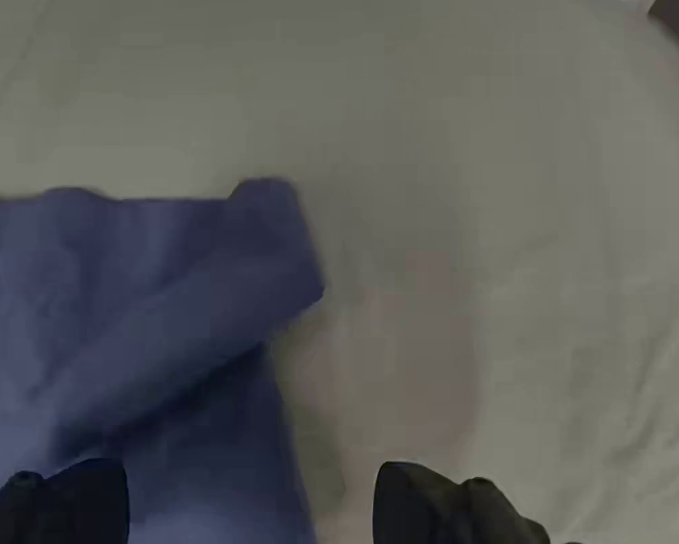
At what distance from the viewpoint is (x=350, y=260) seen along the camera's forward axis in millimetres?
148

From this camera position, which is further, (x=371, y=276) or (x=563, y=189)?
(x=563, y=189)

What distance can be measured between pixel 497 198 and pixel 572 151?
0.274ft

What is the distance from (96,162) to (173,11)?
12.6 centimetres

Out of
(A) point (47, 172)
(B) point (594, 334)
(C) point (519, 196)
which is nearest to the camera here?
(A) point (47, 172)

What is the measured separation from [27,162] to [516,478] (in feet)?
0.822

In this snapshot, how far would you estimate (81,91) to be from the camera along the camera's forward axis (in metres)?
0.155

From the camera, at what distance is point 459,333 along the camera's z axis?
0.476 ft

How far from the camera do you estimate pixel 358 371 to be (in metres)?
0.133

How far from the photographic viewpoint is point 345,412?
0.128 m

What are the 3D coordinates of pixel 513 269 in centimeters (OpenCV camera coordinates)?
(7.7, -0.2, 16.2)

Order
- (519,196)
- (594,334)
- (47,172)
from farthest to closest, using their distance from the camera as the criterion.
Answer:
1. (519,196)
2. (594,334)
3. (47,172)

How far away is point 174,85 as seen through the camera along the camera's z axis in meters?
0.166

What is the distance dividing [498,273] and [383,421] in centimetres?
7.9

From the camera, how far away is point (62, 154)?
0.139 m

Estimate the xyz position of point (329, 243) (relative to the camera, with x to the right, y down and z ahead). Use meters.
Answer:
(-0.004, -0.011, 0.148)

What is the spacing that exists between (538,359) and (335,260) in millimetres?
94

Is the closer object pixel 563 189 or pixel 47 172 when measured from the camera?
pixel 47 172

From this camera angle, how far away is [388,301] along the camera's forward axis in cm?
14.4

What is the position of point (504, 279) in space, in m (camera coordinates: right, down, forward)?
(0.071, 0.002, 0.159)

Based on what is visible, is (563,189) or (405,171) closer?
(405,171)

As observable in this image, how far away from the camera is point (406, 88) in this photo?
0.194 m

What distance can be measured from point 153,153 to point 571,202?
20.9cm
